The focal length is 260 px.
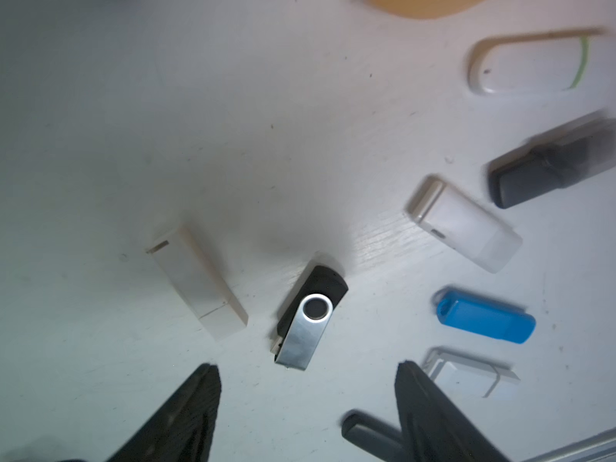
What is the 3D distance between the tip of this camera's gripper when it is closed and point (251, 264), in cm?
5.3

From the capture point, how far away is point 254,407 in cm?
15.6

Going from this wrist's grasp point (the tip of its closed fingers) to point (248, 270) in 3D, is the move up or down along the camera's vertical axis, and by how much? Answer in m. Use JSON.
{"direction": "up", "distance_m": 0.031}

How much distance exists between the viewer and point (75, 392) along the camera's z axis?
0.480 feet

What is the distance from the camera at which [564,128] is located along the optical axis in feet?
0.352

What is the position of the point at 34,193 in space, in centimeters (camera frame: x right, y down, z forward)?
(-11.4, -1.5, 10.9)

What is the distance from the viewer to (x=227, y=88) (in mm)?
99

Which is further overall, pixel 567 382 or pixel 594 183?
pixel 567 382

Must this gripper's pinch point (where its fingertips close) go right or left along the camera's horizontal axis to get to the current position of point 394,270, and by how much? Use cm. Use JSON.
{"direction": "right", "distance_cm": 4.1}

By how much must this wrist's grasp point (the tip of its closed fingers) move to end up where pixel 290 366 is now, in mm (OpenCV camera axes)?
(-10, 17, 40)

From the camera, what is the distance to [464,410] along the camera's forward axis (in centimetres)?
16.5

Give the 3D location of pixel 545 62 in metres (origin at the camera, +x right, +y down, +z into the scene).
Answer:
(0.091, -0.061, 0.097)

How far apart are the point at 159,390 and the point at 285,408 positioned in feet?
0.238

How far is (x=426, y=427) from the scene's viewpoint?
0.242 feet

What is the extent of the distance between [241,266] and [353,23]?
0.342 feet

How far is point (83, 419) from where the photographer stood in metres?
0.153

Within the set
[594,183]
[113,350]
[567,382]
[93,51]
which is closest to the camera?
[93,51]

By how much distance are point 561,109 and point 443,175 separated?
5.1cm

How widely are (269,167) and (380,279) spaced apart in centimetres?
7.4

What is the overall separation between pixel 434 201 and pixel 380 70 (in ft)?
0.179

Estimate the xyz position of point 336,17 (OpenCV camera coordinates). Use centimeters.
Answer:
(1.0, -7.1, 9.2)

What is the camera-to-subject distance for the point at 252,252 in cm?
12.3

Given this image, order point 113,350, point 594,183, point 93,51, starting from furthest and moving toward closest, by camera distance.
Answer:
1. point 113,350
2. point 594,183
3. point 93,51

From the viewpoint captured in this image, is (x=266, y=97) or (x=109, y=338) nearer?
(x=266, y=97)

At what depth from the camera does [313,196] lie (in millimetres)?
114

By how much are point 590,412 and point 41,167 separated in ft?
1.097

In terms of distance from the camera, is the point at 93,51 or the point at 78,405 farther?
the point at 78,405
